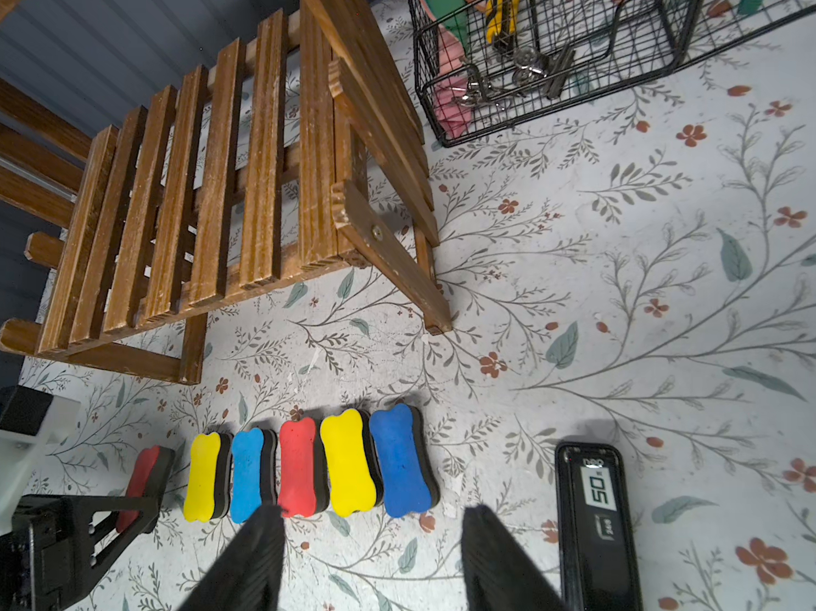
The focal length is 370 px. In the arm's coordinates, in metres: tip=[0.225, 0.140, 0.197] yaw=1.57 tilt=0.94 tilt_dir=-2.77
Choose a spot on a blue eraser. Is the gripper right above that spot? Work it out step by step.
Blue eraser: pixel (412, 492)
Spot straight below the gripper: (503, 495)
Gap right in the image ≈ -0.058 m
Gap up in the image ≈ 0.001 m
Image right, in the arm's axes = (cos(yaw), sin(yaw)) = (cos(1.57), sin(1.57)) = (0.001, 1.000)
Image up, in the arm's axes = (-sin(yaw), cos(yaw)) = (-1.000, 0.001)
Move = gap right × image right + gap up × image up = -0.058 × (0.001, 1.000) + 0.001 × (-1.000, 0.001) = (-0.001, -0.058) m
Target = tip + move = (0.225, 0.140) + (-0.001, -0.058) = (0.224, 0.082) m
Distance to move = √((-0.001)² + (-0.058)²) = 0.058 m
Lined up (within 0.02 m)? 0.058 ≥ 0.02, so no
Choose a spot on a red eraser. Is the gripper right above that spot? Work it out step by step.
Red eraser: pixel (306, 492)
Spot straight below the gripper: (503, 495)
Gap right in the image ≈ -0.148 m
Gap up in the image ≈ -0.001 m
Image right, in the arm's axes = (cos(yaw), sin(yaw)) = (cos(1.57), sin(1.57)) = (0.001, 1.000)
Image up, in the arm's axes = (-sin(yaw), cos(yaw)) = (-1.000, 0.001)
Move = gap right × image right + gap up × image up = -0.148 × (0.001, 1.000) + (-0.001) × (-1.000, 0.001) = (0.001, -0.148) m
Target = tip + move = (0.225, 0.140) + (0.001, -0.148) = (0.226, -0.008) m
Distance to move = √(0.001² + (-0.148)²) = 0.148 m
Lined up (within 0.02 m)? 0.148 ≥ 0.02, so no
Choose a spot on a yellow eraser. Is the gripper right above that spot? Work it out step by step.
Yellow eraser: pixel (357, 492)
Spot straight below the gripper: (503, 495)
Gap right in the image ≈ -0.102 m
Gap up in the image ≈ 0.000 m
Image right, in the arm's axes = (cos(yaw), sin(yaw)) = (cos(1.57), sin(1.57)) = (0.001, 1.000)
Image up, in the arm's axes = (-sin(yaw), cos(yaw)) = (-1.000, 0.001)
Move = gap right × image right + gap up × image up = -0.102 × (0.001, 1.000) + 0.000 × (-1.000, 0.001) = (0.000, -0.102) m
Target = tip + move = (0.225, 0.140) + (0.000, -0.102) = (0.225, 0.038) m
Distance to move = √(0.000² + (-0.102)²) = 0.102 m
Lined up (within 0.02 m)? 0.102 ≥ 0.02, so no
